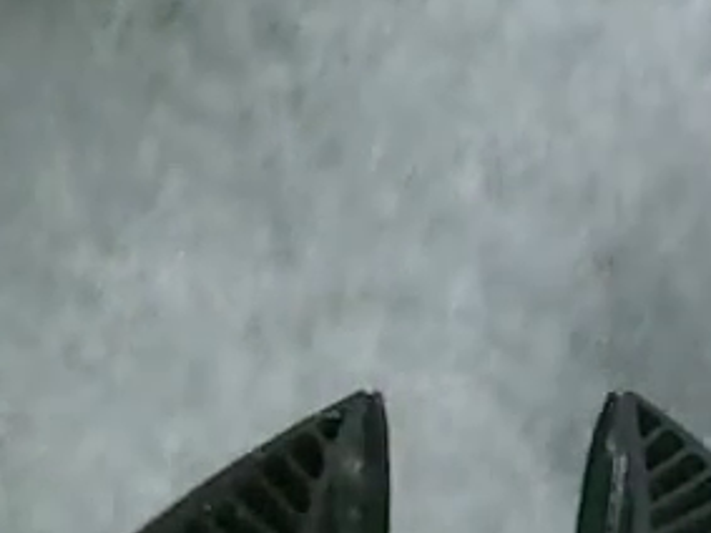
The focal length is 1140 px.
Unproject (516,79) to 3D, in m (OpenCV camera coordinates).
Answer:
(0.035, -0.040, 0.243)

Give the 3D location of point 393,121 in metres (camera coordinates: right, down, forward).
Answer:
(0.008, -0.030, 0.239)

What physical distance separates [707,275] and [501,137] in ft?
0.18

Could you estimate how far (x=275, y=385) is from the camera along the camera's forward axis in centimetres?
23.3

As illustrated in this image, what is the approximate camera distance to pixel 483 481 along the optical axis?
9.27 inches

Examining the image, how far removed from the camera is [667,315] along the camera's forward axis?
0.795 ft

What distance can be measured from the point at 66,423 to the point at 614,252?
11.8 centimetres

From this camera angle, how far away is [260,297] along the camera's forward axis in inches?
9.20

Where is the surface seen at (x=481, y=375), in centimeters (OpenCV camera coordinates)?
(2.6, 2.3, 23.7)

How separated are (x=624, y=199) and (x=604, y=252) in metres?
0.01

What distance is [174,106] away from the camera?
235mm

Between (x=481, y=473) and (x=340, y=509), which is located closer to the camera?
(x=340, y=509)

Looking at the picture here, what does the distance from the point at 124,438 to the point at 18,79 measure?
0.244 ft

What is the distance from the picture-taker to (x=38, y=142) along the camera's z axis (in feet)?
0.76

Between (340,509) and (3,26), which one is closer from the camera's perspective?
(340,509)

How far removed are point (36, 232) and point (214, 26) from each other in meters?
0.06

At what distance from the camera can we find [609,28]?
24.6 cm

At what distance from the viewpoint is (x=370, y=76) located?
0.785 feet

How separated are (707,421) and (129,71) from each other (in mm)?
142

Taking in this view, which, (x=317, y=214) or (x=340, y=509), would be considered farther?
(x=317, y=214)

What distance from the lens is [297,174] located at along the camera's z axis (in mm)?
236
